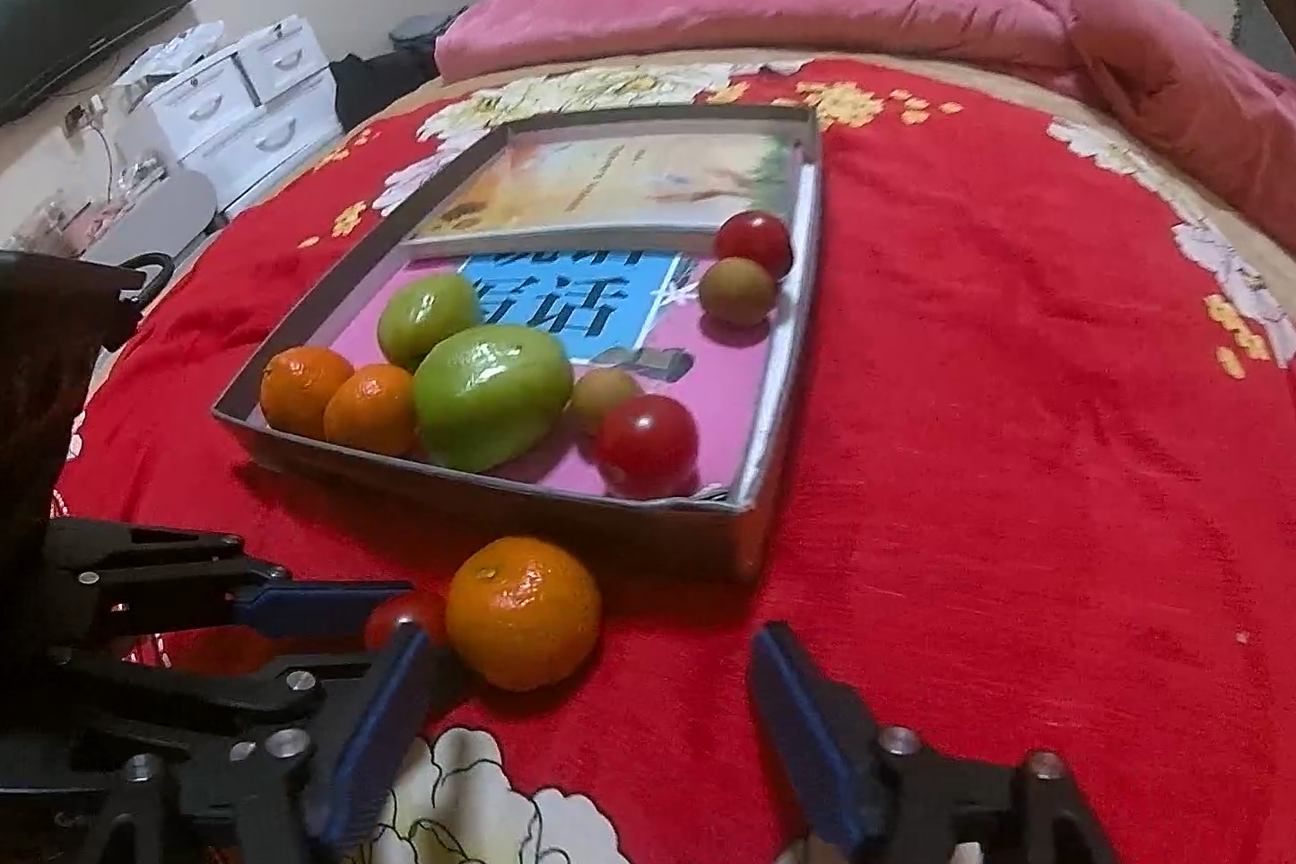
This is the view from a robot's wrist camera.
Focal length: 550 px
[request] Give your best guess for how wide the orange near (x=524, y=608) is. Report lengths in inches.
[reply] About 1.6 inches across.
[request] Can you tell me which is farther away, the tray or the tomato near (x=644, y=450)?
[reply] Probably the tray.
[request] how far is the tomato near (x=644, y=450) from the orange near (x=524, y=608) in real life
Report lengths in inches.
[reply] Roughly 2.0 inches in a straight line.
[request] Camera-to-orange near (x=524, y=608) range (inches)?
[reply] It's 5.0 inches away.
